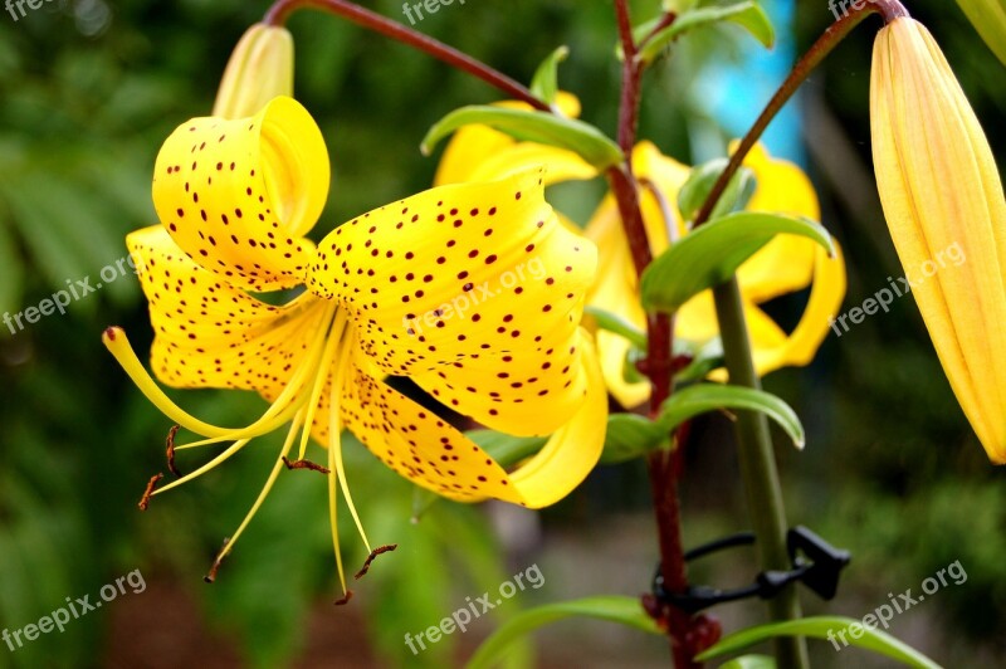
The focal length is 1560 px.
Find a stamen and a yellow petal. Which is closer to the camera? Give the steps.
Stamen: pixel (338, 433), depth ≈ 34.1 cm
Yellow petal: pixel (469, 297), depth ≈ 29.4 cm
Comparison: 29.4 < 34.1
Closer to the camera: yellow petal
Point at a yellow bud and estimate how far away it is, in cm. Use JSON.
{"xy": [257, 72], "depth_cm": 34.6}
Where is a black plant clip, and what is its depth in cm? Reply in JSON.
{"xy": [766, 582], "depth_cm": 32.8}
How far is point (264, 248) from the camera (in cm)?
31.9
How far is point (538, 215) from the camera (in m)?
0.288
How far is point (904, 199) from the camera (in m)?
0.283
